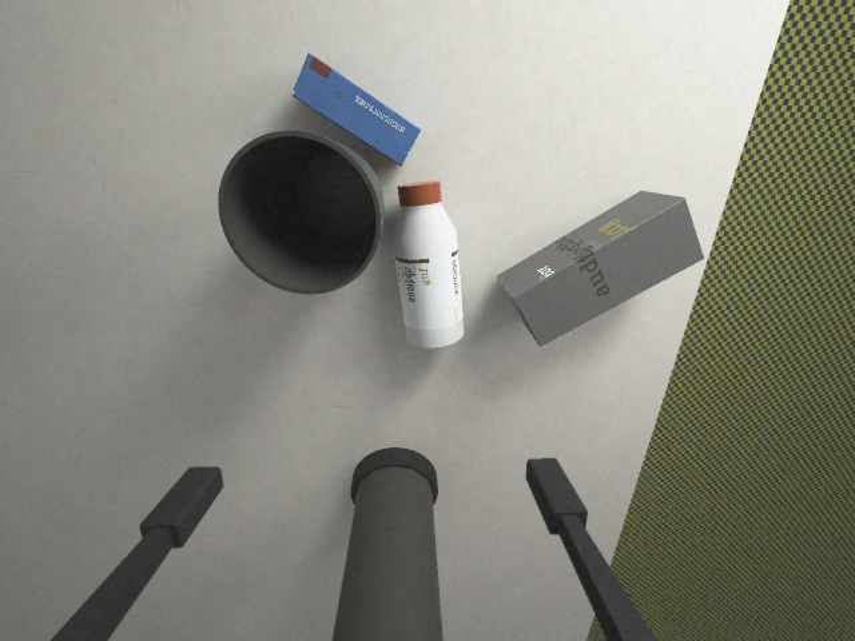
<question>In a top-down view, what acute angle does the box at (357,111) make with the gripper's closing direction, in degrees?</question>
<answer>31°</answer>
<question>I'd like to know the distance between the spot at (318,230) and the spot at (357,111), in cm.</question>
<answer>9 cm</answer>
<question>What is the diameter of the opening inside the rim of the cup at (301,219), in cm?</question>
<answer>7 cm</answer>
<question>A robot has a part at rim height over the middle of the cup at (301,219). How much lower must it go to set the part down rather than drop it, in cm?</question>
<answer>10 cm</answer>
